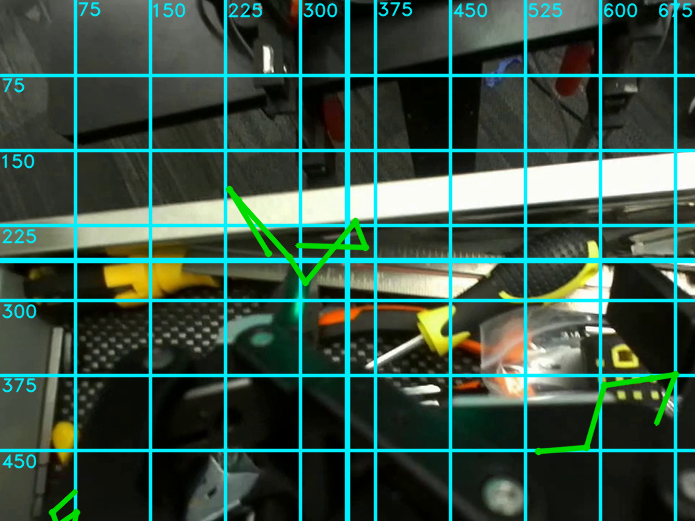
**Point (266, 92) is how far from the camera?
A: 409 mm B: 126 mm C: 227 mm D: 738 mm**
A: 409 mm

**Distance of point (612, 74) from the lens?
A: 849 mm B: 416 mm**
B: 416 mm

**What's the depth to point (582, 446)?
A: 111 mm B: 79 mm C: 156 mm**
B: 79 mm

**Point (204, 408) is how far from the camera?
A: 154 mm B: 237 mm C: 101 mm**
C: 101 mm

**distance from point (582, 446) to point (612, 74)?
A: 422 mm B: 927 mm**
A: 422 mm

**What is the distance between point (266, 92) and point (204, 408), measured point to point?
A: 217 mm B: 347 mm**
B: 347 mm

